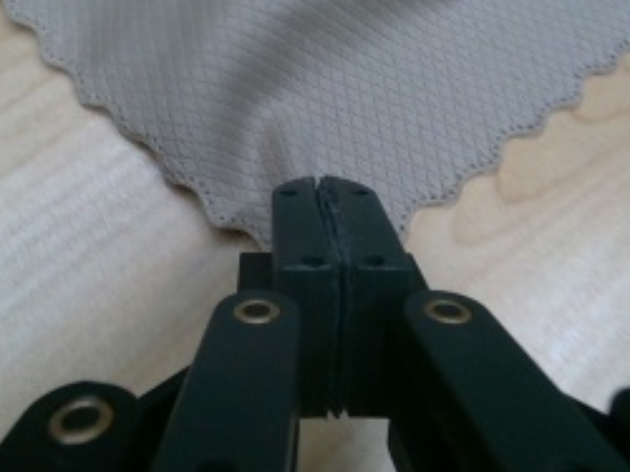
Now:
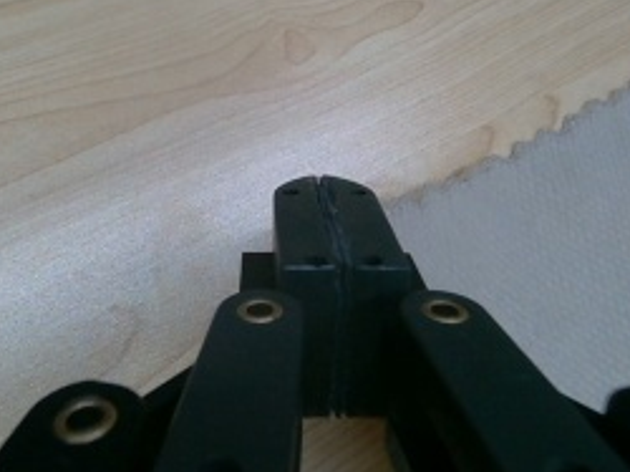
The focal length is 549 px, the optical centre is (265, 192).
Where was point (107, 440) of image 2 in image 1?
on the gripper
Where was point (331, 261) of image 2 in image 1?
on the gripper
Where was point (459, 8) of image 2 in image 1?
out of view
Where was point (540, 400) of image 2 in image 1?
on the gripper
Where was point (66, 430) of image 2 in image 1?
on the gripper
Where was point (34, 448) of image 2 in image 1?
on the gripper
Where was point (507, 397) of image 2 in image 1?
on the gripper
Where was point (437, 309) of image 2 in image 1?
on the gripper
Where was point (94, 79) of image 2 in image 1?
out of view
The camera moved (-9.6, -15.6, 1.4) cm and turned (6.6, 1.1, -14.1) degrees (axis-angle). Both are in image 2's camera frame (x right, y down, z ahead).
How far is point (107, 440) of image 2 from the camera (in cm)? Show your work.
Same point in image 1: it moves with the camera, so can't triangulate
Estimated depth ≈ 5.6 cm
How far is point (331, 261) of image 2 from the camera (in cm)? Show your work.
Same point in image 1: it moves with the camera, so can't triangulate
Estimated depth ≈ 8.8 cm
